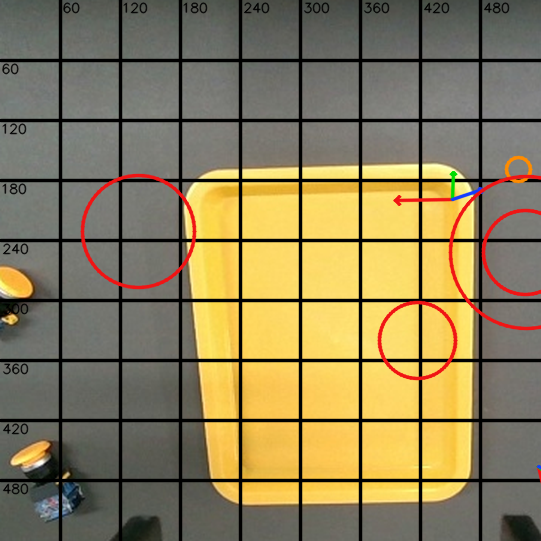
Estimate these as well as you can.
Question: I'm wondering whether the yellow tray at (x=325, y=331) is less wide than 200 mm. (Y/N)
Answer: N

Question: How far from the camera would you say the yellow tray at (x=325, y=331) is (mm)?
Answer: Roughly 581 mm

